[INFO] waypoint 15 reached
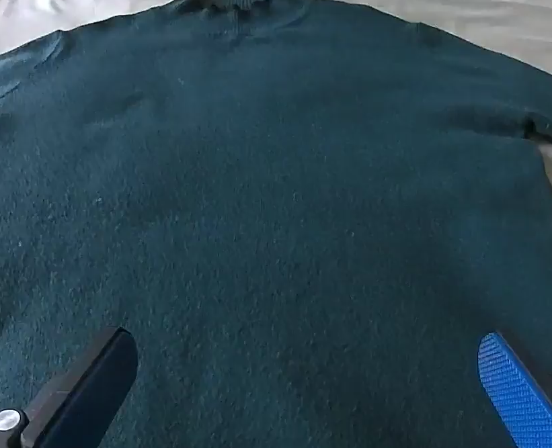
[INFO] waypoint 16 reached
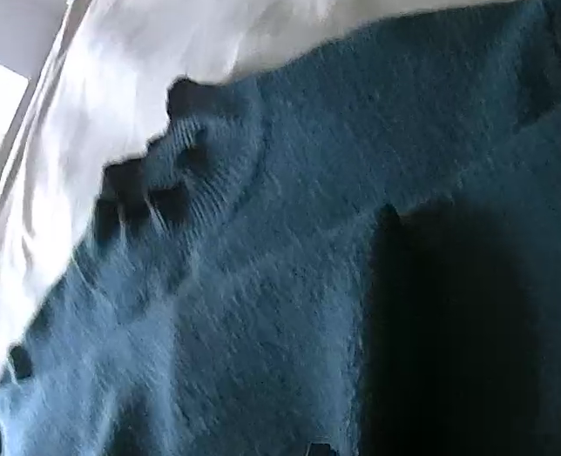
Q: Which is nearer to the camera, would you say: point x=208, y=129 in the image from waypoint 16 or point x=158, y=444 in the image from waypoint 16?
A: point x=158, y=444 in the image from waypoint 16
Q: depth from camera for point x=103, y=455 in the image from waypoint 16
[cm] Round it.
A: 21 cm
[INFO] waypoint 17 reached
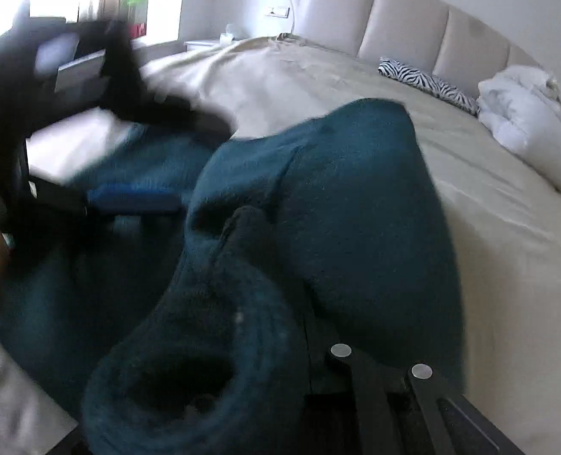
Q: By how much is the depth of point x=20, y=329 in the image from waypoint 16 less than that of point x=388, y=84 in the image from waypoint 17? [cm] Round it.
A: 39 cm
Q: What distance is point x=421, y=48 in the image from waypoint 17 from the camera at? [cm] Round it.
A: 116 cm
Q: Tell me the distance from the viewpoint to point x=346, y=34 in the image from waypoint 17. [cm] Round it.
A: 132 cm
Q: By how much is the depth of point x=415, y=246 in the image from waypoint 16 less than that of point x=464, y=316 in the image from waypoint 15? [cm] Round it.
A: 6 cm
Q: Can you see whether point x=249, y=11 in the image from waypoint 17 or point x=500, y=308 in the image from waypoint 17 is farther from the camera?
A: point x=249, y=11 in the image from waypoint 17
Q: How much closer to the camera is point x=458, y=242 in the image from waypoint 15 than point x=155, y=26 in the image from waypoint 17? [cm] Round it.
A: 130 cm
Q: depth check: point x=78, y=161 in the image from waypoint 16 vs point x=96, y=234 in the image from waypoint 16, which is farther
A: point x=78, y=161 in the image from waypoint 16
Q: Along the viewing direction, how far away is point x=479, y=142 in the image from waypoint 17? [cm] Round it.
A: 63 cm
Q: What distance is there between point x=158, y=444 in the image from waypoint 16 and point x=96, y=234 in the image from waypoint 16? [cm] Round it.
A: 17 cm
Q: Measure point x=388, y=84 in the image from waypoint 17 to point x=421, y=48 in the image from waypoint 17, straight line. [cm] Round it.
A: 76 cm
